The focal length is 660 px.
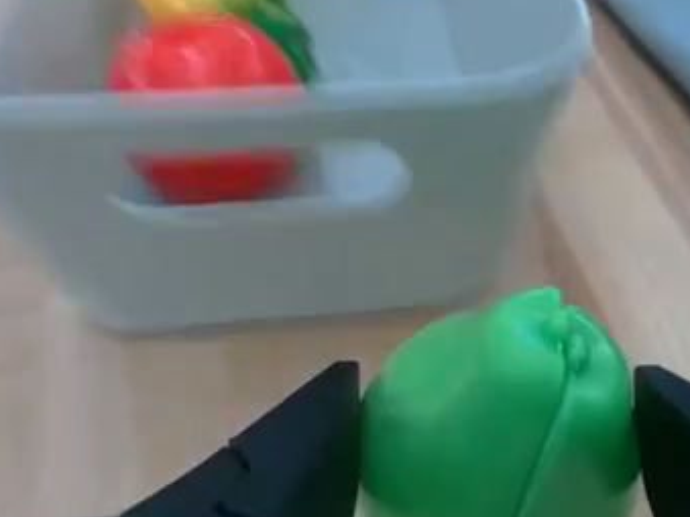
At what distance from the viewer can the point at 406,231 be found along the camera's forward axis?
0.153 meters

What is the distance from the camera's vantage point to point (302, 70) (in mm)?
226

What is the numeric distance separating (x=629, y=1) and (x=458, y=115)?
0.176m

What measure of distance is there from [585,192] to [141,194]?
5.27 inches

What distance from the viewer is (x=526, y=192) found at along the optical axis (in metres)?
0.154

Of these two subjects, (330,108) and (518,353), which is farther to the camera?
(330,108)

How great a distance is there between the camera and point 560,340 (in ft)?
0.290

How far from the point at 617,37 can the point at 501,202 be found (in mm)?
150

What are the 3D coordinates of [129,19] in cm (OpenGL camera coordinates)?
(-7.9, 8.9, -26.5)

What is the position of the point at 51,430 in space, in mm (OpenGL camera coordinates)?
(-70, -42, -172)

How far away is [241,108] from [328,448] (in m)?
0.067

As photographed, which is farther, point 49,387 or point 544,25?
point 49,387

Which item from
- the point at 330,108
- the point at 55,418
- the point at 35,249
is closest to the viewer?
the point at 330,108

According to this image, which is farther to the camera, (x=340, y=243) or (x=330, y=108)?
(x=340, y=243)

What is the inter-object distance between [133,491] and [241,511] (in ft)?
0.359

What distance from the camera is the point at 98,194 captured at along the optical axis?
13.9 cm

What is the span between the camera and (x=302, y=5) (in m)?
0.272

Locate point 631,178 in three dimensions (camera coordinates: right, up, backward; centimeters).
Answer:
(9.6, 2.7, -20.9)

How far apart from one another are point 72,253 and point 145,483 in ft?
0.182

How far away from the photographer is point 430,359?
3.79 inches

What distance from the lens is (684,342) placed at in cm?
17.0

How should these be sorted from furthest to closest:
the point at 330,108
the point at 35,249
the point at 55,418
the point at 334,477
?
the point at 55,418, the point at 35,249, the point at 330,108, the point at 334,477

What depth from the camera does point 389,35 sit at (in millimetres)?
260
